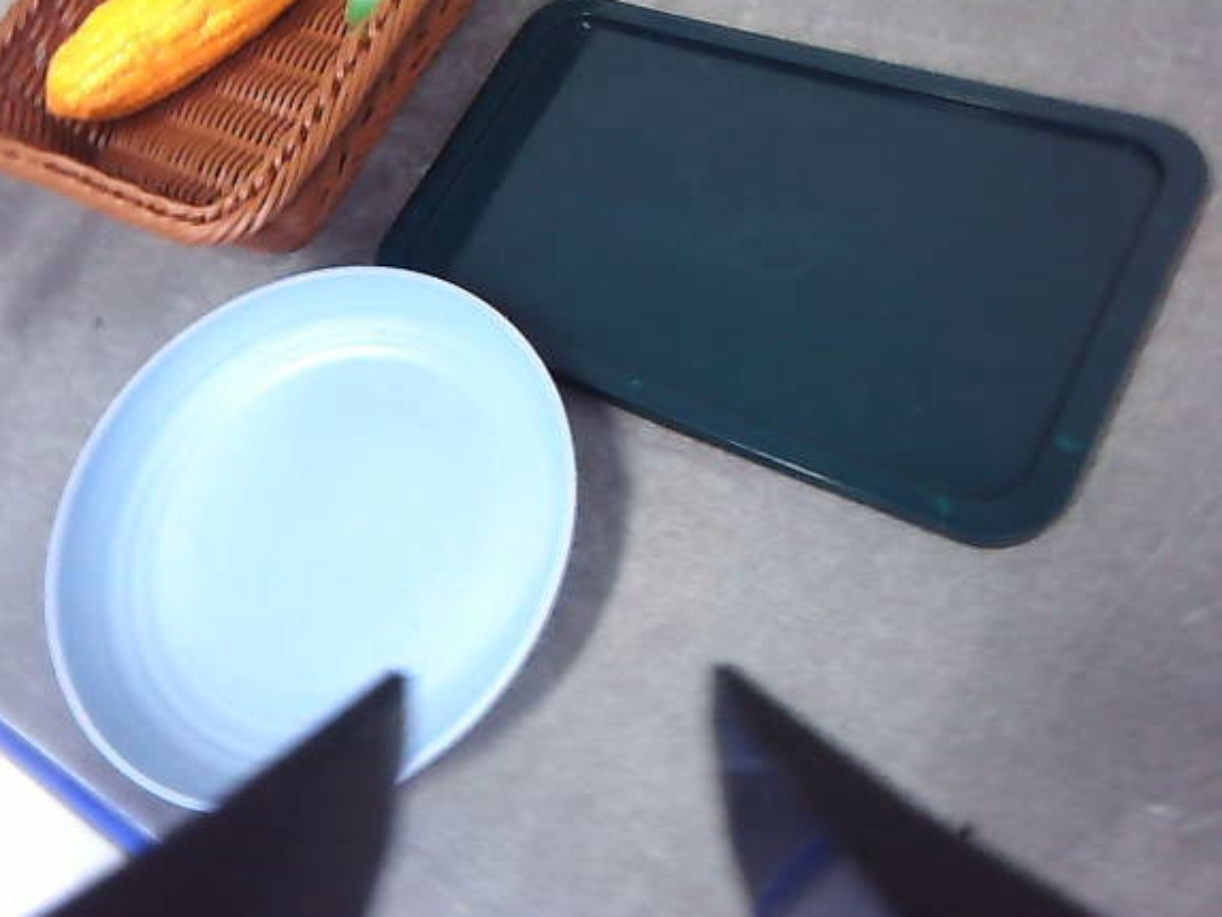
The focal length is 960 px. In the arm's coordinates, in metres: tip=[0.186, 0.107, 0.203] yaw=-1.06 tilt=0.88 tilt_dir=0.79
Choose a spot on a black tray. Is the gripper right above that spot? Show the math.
Black tray: pixel (869, 276)
Spot straight below the gripper: (751, 841)
Gap right in the picture ≈ 0.056 m
Gap up in the picture ≈ 0.180 m
Picture right, in the arm's axes = (cos(yaw), sin(yaw)) = (cos(-1.06), sin(-1.06)) = (0.489, -0.872)
Picture up, in the arm's axes = (-sin(yaw), cos(yaw)) = (0.872, 0.489)
Move = gap right × picture right + gap up × picture up = 0.056 × (0.489, -0.872) + 0.180 × (0.872, 0.489) = (0.184, 0.039) m
New position = tip + move = (0.186, 0.107) + (0.184, 0.039) = (0.370, 0.146) m
Distance to move = √(0.184² + 0.039²) = 0.188 m
Lined up (within 0.02 m)? 0.188 ≥ 0.02, so no
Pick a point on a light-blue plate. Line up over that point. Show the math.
Light-blue plate: pixel (323, 495)
Spot straight below the gripper: (751, 841)
Gap right in the picture ≈ -0.151 m
Gap up in the picture ≈ 0.125 m
Picture right, in the arm's axes = (cos(yaw), sin(yaw)) = (cos(-1.06), sin(-1.06)) = (0.489, -0.872)
Picture up, in the arm's axes = (-sin(yaw), cos(yaw)) = (0.872, 0.489)
Move = gap right × picture right + gap up × picture up = -0.151 × (0.489, -0.872) + 0.125 × (0.872, 0.489) = (0.035, 0.193) m
New position = tip + move = (0.186, 0.107) + (0.035, 0.193) = (0.221, 0.300) m
Distance to move = √(0.035² + 0.193²) = 0.196 m
Lined up to begin with (within 0.02 m)? 0.196 ≥ 0.02, so no
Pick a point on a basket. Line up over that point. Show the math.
Basket: pixel (263, 175)
Spot straight below the gripper: (751, 841)
Gap right in the picture ≈ -0.150 m
Gap up in the picture ≈ 0.224 m
Picture right, in the arm's axes = (cos(yaw), sin(yaw)) = (cos(-1.06), sin(-1.06)) = (0.489, -0.872)
Picture up, in the arm's axes = (-sin(yaw), cos(yaw)) = (0.872, 0.489)
Move = gap right × picture right + gap up × picture up = -0.150 × (0.489, -0.872) + 0.224 × (0.872, 0.489) = (0.122, 0.240) m
New position = tip + move = (0.186, 0.107) + (0.122, 0.240) = (0.308, 0.347) m
Distance to move = √(0.122² + 0.240²) = 0.269 m
Lined up to begin with (within 0.02 m)? 0.269 ≥ 0.02, so no
